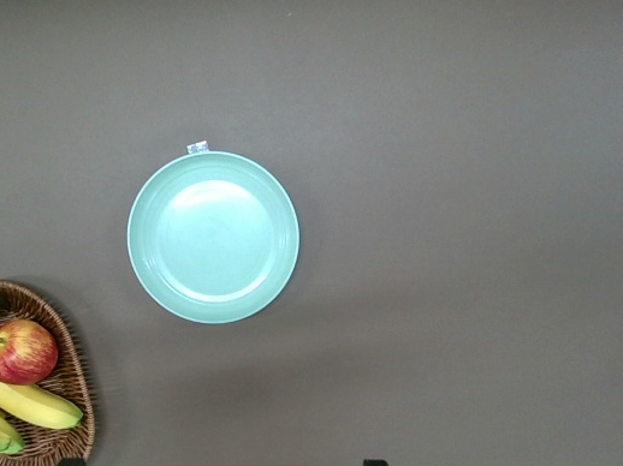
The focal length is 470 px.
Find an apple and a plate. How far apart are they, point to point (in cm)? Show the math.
Apple: at (19, 354), depth ≈ 50.9 cm
Plate: at (212, 221), depth ≈ 54.9 cm
Gap across the image ≈ 25.8 cm
Depth gap = 54.9 - 50.9 = 4.0 cm
Straight-line distance = √(gap across the image² + depth gap²) = √(25.8² + 4.0²) = 26.1 cm
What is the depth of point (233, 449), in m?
0.60
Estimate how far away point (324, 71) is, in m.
0.53
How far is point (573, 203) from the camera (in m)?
0.55
